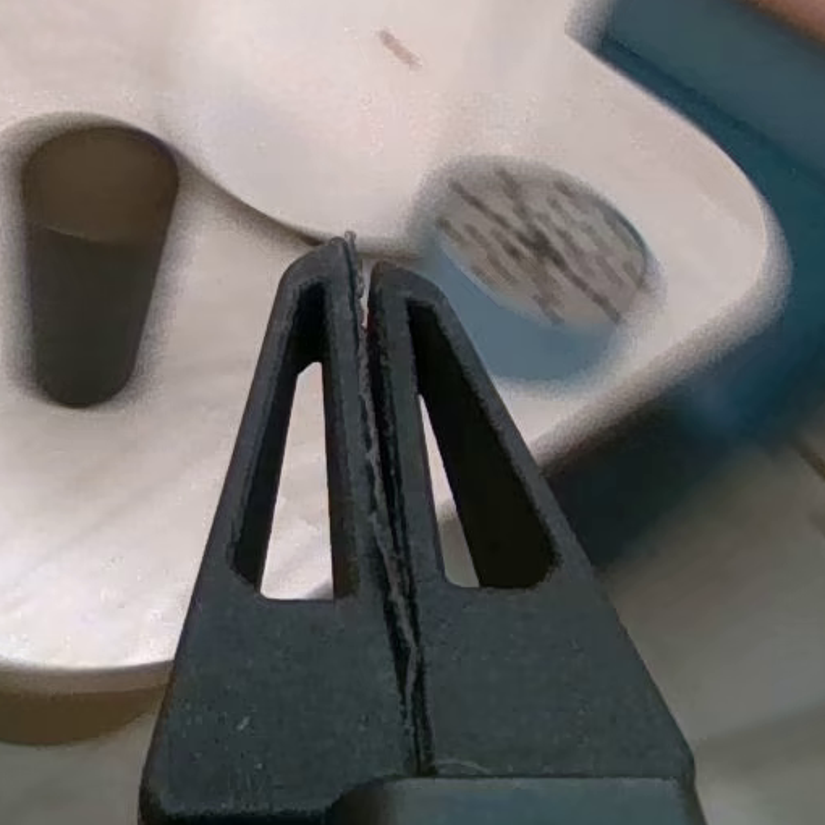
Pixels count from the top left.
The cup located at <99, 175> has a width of 5.6 centimeters.
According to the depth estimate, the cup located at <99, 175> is 45.6 centimeters from the camera.
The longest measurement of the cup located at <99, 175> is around 13.5 centimeters.
